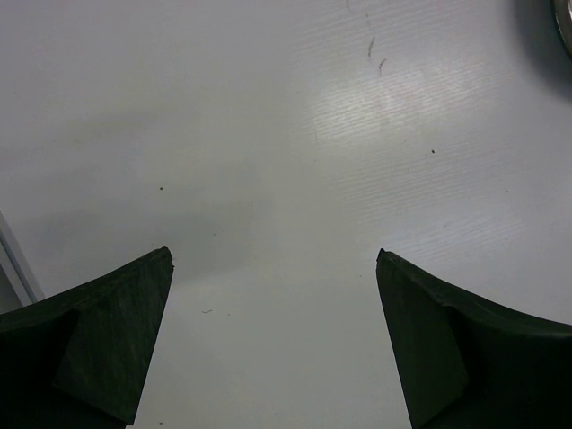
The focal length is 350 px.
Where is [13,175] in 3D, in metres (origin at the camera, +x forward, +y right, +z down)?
(0.298, -0.231, -0.033)

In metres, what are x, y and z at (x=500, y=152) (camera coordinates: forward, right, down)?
(0.329, 0.204, -0.059)

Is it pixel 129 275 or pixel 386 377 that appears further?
pixel 386 377

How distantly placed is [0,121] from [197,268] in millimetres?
201

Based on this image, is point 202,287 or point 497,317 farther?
point 202,287

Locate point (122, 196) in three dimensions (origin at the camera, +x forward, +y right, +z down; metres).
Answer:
(0.310, -0.144, -0.016)

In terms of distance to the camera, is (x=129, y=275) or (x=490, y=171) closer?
(x=129, y=275)

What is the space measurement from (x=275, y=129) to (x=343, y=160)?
0.067 metres

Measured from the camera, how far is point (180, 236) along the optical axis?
1.061ft

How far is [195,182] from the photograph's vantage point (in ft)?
1.025

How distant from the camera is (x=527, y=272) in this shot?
1.191 feet

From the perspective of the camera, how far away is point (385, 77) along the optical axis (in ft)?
0.997

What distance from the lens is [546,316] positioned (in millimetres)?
378

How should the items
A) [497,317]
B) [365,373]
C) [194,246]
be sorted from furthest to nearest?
1. [365,373]
2. [194,246]
3. [497,317]

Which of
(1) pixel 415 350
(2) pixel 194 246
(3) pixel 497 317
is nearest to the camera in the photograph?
(3) pixel 497 317

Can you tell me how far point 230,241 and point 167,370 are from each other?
15.2cm

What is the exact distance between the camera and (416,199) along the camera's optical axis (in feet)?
1.094

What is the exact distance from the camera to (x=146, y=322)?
0.123 metres

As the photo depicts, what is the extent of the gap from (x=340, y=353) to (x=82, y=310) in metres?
0.327

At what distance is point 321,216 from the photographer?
0.330 m

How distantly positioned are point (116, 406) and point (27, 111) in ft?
0.928

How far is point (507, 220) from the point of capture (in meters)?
0.347

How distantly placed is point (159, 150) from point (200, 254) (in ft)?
0.327
